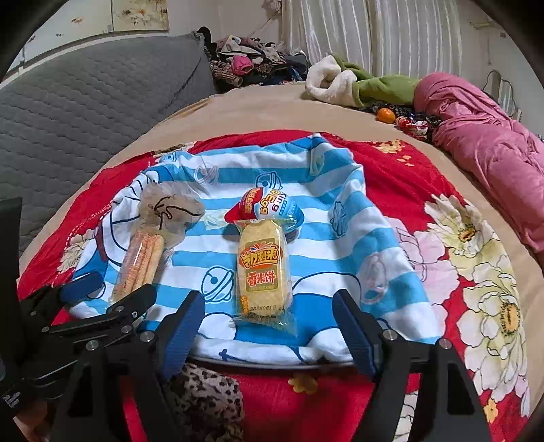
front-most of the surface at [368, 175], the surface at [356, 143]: the surface at [368, 175]
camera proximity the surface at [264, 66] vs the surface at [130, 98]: the surface at [130, 98]
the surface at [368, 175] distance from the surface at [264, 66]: 161.0 centimeters
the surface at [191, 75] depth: 97.3 centimeters
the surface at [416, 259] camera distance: 18.5 centimeters
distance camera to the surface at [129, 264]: 16.6 centimeters
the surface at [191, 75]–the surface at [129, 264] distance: 139.4 centimeters
